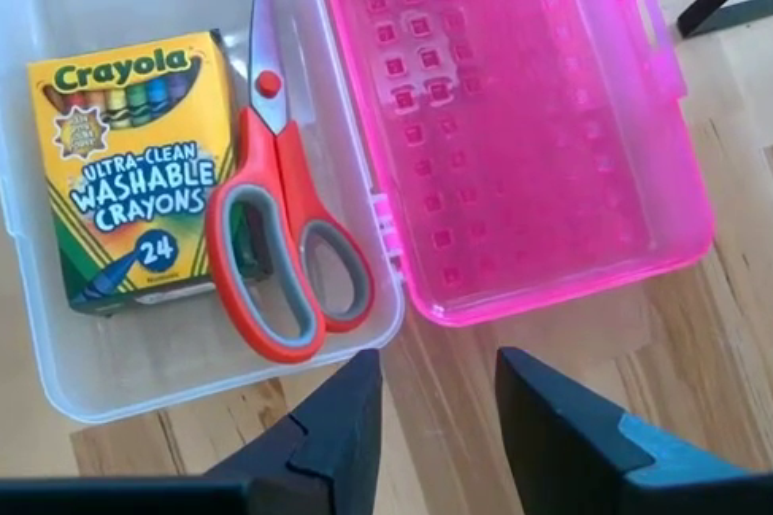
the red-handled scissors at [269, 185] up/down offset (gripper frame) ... Up 2.1cm.
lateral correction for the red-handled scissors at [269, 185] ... Left.
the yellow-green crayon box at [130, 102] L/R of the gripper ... Left.
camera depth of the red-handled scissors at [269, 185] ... 19.7cm.
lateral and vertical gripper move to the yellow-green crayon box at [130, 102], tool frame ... Left 11.4cm; up 5.1cm.
